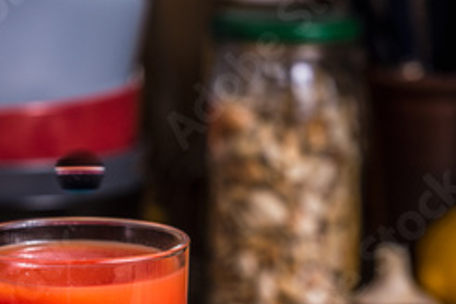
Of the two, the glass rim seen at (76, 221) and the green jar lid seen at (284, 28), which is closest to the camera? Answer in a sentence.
Comparing how far the glass rim seen at (76, 221) and the green jar lid seen at (284, 28) are from the camera, the nearer is the glass rim.
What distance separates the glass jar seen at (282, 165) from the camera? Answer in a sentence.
In camera coordinates, the glass jar seen at (282, 165) has a depth of 101.1 cm.
